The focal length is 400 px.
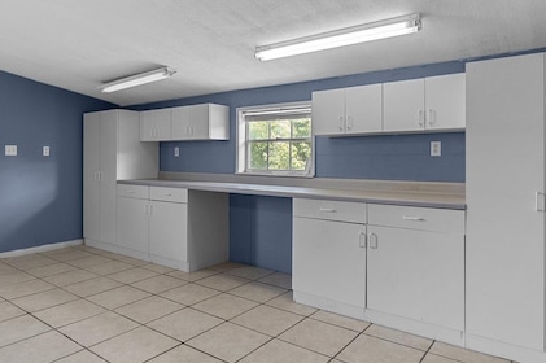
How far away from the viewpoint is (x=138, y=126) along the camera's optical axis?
553cm

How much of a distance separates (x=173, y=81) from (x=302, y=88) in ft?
5.09

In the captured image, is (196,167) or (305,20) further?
(196,167)

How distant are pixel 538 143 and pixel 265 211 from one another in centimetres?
280

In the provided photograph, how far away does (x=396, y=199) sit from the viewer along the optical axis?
3.10m

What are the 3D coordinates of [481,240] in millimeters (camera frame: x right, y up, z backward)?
(1363, -379, -2741)

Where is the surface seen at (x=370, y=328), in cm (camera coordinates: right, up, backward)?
(73, -110, -315)

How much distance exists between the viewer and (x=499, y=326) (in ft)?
8.90

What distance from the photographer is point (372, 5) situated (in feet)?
8.46

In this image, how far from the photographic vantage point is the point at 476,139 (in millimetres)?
2731

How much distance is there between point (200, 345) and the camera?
9.26 feet

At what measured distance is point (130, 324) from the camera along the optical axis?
3.13 meters

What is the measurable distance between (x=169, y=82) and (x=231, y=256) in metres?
2.26

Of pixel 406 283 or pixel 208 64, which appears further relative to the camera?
pixel 208 64

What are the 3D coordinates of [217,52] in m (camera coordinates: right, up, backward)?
(-0.53, 1.21, -3.67)

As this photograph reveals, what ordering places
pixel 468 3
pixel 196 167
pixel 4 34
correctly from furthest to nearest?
pixel 196 167 → pixel 4 34 → pixel 468 3

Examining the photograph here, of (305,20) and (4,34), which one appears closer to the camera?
(305,20)

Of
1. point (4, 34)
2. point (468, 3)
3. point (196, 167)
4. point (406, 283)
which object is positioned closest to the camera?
point (468, 3)

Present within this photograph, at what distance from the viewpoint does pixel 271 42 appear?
10.9 feet

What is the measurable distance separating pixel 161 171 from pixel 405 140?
3547mm

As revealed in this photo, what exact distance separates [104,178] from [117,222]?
66 centimetres

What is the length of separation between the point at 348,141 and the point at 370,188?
513 mm

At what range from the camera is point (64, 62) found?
4351 mm
